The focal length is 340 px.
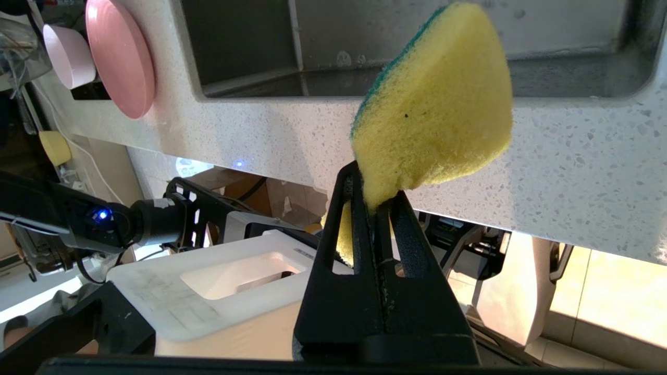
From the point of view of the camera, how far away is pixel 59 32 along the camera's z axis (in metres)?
0.658

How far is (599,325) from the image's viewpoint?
3.551 feet

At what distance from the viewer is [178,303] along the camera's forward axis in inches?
11.98

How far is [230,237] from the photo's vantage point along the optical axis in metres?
0.577

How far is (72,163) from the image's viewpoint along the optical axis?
1.193 m

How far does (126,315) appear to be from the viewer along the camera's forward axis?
0.918 ft

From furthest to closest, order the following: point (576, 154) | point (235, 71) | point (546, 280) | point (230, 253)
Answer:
point (546, 280), point (235, 71), point (230, 253), point (576, 154)

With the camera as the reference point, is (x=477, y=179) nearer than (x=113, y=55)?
Yes

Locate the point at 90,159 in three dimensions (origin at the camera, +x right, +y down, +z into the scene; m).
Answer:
(-0.849, -0.099, 1.163)

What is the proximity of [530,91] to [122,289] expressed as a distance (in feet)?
1.257

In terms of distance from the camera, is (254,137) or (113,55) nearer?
(254,137)

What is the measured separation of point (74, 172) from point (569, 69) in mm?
1471

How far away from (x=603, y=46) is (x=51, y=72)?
1271 mm

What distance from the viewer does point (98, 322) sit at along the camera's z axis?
295mm

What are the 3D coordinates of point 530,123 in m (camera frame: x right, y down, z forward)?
(0.136, -0.045, 0.233)

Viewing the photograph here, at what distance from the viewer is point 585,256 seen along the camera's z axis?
1075mm

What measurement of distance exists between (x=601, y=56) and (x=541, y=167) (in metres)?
0.199
